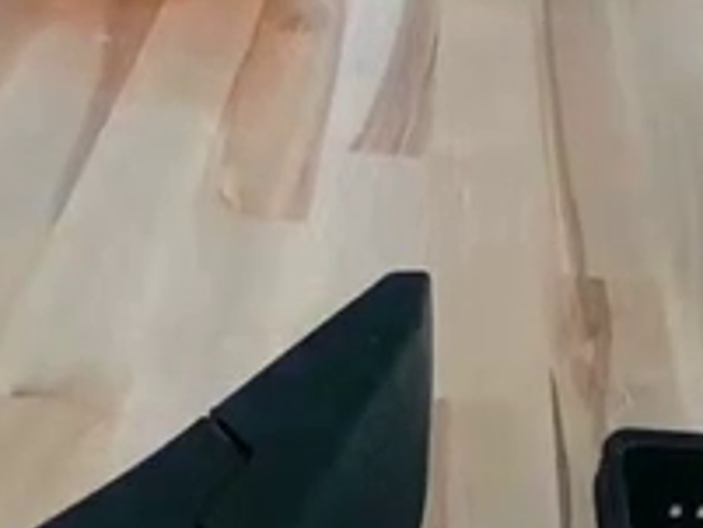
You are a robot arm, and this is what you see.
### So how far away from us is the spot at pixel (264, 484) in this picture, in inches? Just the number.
2.7

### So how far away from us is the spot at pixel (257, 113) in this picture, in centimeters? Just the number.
49.0

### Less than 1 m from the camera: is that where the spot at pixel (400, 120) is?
yes

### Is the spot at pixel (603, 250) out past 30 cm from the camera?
yes

